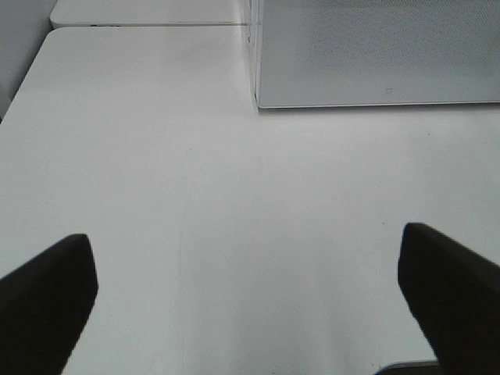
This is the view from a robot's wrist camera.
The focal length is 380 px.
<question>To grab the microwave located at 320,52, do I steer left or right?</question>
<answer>right</answer>
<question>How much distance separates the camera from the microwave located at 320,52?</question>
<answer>18.9 inches</answer>
